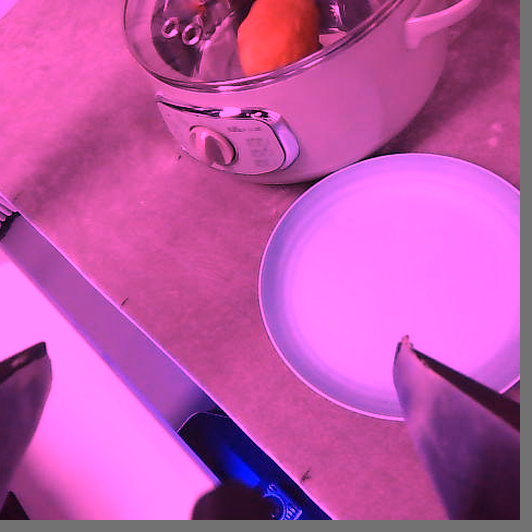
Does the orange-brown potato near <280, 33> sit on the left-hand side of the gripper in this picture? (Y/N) N.
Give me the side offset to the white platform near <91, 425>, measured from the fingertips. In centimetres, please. left by 11.3
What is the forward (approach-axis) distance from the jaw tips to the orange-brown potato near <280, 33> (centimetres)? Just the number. 30.5
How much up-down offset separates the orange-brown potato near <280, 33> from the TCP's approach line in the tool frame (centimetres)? up by 9.8
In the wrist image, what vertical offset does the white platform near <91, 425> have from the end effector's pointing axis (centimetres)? down by 21.0
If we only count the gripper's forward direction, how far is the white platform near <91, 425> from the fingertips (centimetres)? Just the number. 22.4
